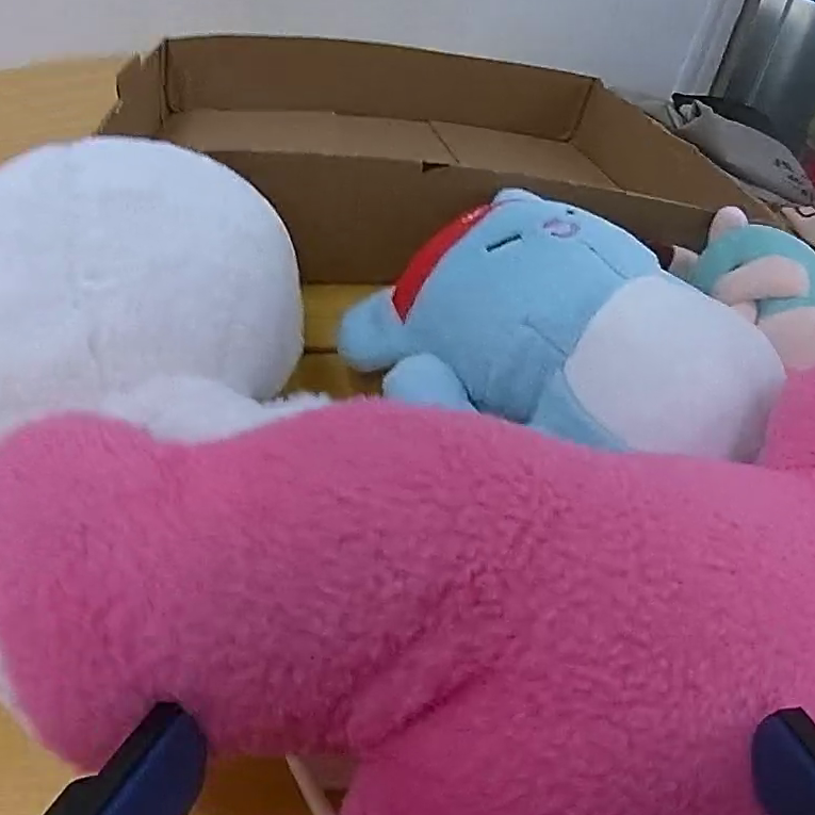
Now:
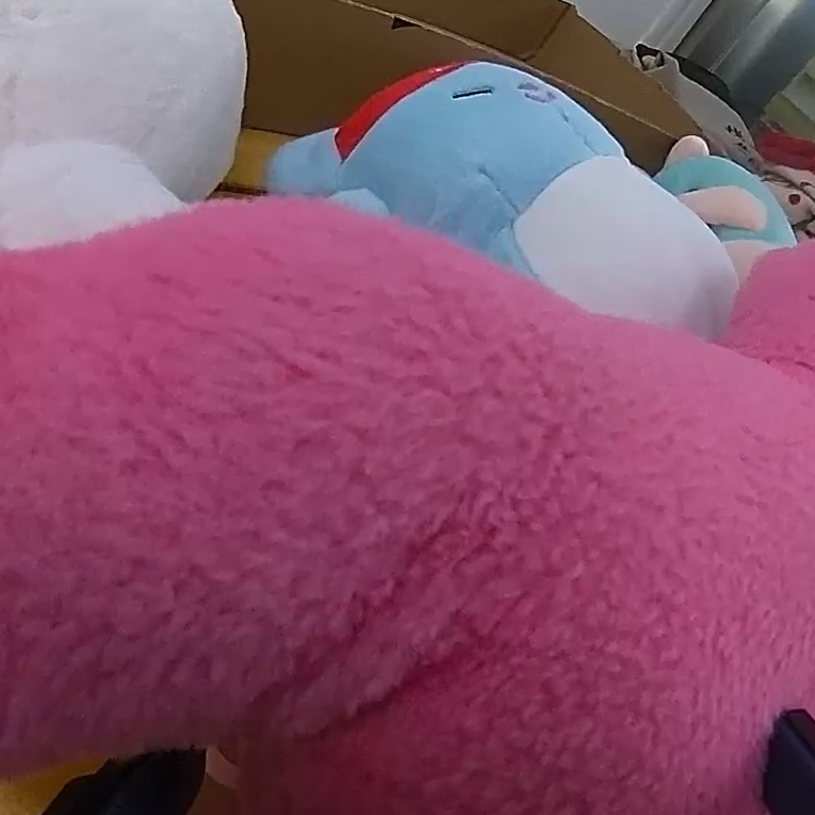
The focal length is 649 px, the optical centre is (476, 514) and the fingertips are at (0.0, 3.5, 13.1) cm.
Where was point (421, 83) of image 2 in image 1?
[456, 237]
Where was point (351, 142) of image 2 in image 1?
[405, 306]
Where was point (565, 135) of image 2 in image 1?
[594, 268]
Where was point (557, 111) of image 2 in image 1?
[583, 244]
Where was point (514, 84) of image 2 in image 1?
[539, 224]
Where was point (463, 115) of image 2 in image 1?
[499, 268]
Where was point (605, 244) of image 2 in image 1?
[645, 368]
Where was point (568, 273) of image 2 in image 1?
[614, 404]
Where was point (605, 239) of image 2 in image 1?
[645, 363]
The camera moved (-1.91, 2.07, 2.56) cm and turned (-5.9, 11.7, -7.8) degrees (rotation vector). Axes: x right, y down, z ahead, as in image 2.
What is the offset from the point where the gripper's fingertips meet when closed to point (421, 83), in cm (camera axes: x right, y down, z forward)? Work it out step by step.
Match in image 1: (456, 237)
Lens distortion: too large to triangulate
Depth by eye ≈ 19.5 cm
Right of the camera ≈ -2.0 cm
Down from the camera ≈ -15.5 cm
Offset = (right, down, depth) − fingertips = (-2.0, -15.5, 19.5) − (0.0, 3.5, 13.1) = (-2.0, -19.0, 6.4) cm
Between the fingers? no
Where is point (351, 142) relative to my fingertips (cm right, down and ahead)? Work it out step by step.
Match in image 1: (405, 306)
Lens distortion: too large to triangulate
Depth by eye ≈ 20.9 cm
Right of the camera ≈ -4.7 cm
Down from the camera ≈ -13.8 cm
Offset = (right, down, depth) − fingertips = (-4.7, -13.8, 20.9) − (0.0, 3.5, 13.1) = (-4.7, -17.3, 7.8) cm
Between the fingers? no
